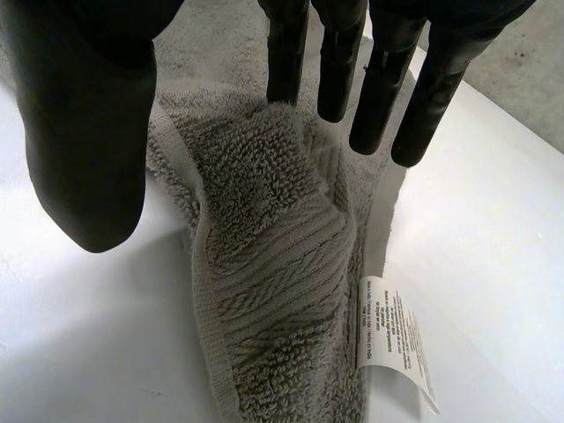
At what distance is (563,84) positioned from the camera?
0.54 meters

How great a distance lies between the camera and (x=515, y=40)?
55.9 centimetres

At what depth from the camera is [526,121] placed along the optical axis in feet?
1.91

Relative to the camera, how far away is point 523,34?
551mm

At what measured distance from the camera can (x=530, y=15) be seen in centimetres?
53.9

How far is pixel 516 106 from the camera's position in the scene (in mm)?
585

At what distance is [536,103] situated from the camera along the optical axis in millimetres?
566

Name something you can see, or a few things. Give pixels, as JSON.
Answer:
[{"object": "white care label", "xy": [395, 338]}]

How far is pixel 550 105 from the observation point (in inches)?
21.89
